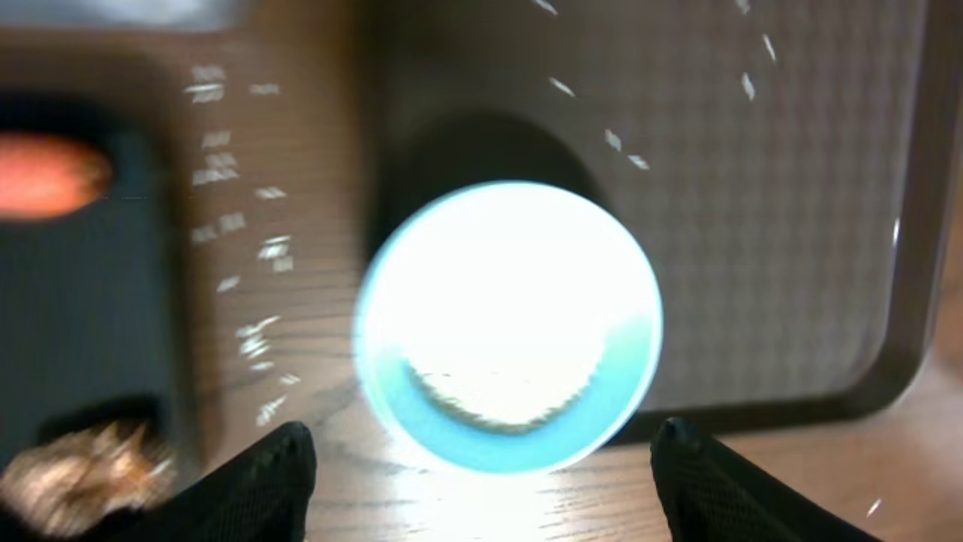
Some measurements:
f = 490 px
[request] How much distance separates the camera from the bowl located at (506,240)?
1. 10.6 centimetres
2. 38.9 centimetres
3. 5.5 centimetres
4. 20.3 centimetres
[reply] 4. 20.3 centimetres
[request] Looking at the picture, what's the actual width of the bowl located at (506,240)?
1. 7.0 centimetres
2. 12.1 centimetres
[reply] 2. 12.1 centimetres
